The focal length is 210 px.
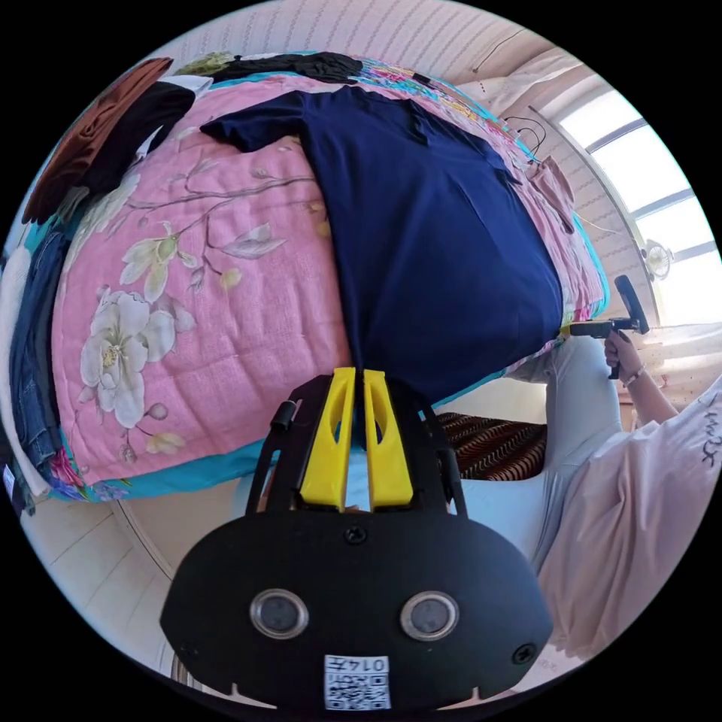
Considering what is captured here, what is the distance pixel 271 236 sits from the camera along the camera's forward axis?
147mm

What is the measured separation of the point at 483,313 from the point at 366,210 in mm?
166

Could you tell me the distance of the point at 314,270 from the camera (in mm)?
159

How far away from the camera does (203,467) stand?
0.159 meters

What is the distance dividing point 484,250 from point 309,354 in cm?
24.7

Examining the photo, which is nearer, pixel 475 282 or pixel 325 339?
pixel 325 339

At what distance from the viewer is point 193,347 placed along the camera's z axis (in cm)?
12.5

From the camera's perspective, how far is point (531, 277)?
25.1 cm

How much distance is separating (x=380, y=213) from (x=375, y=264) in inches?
2.50

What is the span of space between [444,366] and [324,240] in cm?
16.6

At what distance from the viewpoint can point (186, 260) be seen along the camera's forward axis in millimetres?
121

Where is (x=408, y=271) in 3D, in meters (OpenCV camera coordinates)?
(0.042, -0.089, 0.181)

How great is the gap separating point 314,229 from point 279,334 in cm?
10.1

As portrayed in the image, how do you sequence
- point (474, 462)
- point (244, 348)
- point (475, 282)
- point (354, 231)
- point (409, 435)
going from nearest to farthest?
point (409, 435) → point (244, 348) → point (354, 231) → point (475, 282) → point (474, 462)

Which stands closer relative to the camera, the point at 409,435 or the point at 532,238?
the point at 409,435

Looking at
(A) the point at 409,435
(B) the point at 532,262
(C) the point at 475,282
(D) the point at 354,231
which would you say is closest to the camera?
(A) the point at 409,435

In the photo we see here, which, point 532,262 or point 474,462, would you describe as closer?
point 532,262

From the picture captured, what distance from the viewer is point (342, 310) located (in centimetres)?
16.5

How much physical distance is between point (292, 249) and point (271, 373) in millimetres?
102

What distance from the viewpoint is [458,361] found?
0.212 meters

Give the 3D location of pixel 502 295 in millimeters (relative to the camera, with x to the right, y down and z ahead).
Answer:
(177, -92, 224)

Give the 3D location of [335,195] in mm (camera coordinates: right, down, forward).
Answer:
(-26, -166, 164)

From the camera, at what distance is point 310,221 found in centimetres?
15.9
